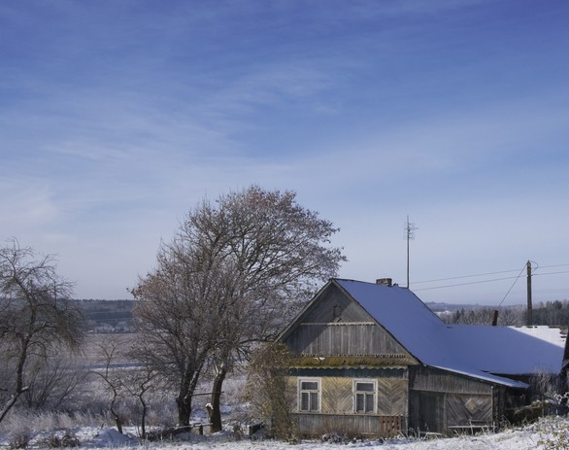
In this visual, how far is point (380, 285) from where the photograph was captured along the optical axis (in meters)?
33.3

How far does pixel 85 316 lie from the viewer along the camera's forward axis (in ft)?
95.5

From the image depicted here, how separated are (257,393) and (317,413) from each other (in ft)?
8.31

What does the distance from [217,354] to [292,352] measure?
4.67 meters

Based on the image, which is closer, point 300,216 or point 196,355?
point 196,355

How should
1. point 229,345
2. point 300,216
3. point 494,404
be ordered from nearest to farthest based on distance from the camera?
point 494,404 → point 229,345 → point 300,216

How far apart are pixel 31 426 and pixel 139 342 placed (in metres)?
6.14

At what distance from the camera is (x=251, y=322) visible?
33.2 m

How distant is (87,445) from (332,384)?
9666 mm

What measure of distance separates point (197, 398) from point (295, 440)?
74.1 ft

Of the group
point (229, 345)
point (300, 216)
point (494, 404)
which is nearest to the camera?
point (494, 404)

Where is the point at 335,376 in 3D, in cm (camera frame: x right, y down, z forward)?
(202, 603, 2881)

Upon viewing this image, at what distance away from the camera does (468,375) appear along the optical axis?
26761mm

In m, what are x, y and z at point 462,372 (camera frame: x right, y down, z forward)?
(6.58, 5.47, 26.98)

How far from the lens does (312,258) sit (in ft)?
126

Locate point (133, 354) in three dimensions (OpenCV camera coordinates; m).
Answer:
(-6.77, 5.79, 32.15)

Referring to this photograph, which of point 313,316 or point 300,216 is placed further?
point 300,216

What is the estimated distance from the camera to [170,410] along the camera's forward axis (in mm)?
41379

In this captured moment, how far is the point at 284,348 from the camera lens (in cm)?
2901

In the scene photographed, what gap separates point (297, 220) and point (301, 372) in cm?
1177

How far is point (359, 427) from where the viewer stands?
2799 centimetres

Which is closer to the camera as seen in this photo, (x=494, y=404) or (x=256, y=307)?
(x=494, y=404)

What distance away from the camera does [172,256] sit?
36.0 metres
